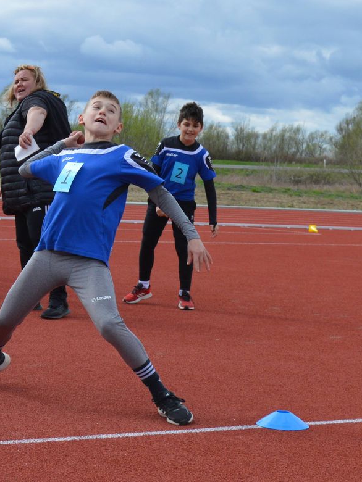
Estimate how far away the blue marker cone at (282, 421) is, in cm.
431.2
